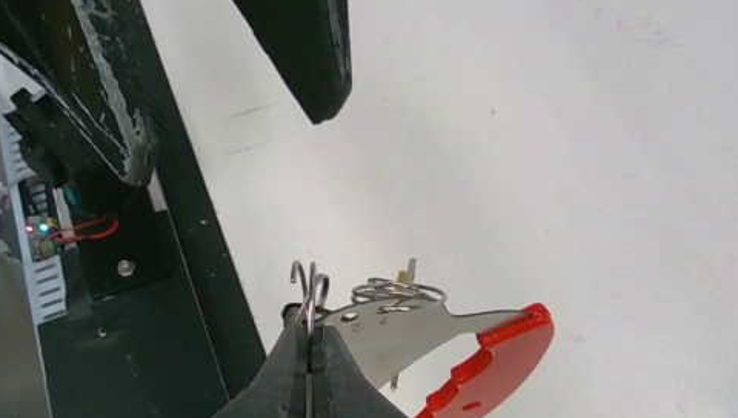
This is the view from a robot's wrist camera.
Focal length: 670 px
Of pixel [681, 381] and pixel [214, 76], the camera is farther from pixel [214, 76].
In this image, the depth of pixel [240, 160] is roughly 59.7 centimeters.
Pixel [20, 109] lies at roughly 46.7 centimeters from the camera.
